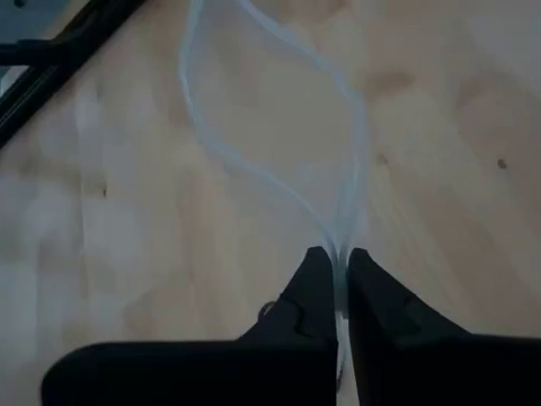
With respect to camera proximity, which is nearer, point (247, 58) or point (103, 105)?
point (247, 58)

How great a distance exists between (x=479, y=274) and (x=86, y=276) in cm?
34.7

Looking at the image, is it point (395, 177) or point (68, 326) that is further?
point (68, 326)

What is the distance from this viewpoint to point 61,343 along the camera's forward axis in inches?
14.20

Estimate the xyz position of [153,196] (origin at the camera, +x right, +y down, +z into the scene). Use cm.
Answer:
(-10.8, -0.6, 35.0)

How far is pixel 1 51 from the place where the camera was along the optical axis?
48.8 centimetres

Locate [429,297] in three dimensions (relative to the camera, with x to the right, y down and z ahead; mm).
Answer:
(87, 51, 192)

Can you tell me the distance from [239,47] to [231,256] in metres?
0.198

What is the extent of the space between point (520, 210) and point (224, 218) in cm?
20.0

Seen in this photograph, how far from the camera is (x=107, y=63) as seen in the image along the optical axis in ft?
1.580

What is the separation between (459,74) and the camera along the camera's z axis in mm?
219

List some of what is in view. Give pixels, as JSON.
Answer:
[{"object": "clear bag", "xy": [272, 147]}]

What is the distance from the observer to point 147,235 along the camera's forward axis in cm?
33.9

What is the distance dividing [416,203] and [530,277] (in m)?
0.069

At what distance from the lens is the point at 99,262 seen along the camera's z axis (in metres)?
0.366

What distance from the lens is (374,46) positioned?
0.261 m

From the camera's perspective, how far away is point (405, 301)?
0.068 meters

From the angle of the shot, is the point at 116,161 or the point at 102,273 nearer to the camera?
the point at 102,273
